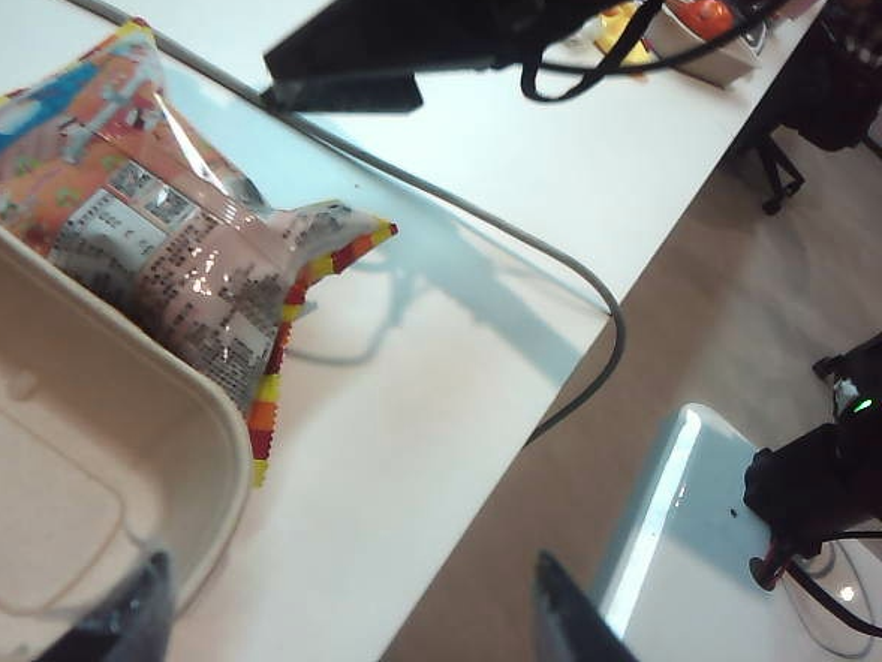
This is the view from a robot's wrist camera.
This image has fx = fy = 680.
Query: Give the lateral move that would center the gripper on the box near (60, 468). (Unit: metres) A rough figure will do.
Result: Left: 0.12 metres
Query: Tell me whether the jaws would still fall short of the box near (60, 468) once pushed 0.28 metres along their axis.
Result: No
Query: Looking at this photo, what's the depth of the bag near (150, 229)? (Unit: metres) A rough figure will do.
Result: Around 0.24 metres
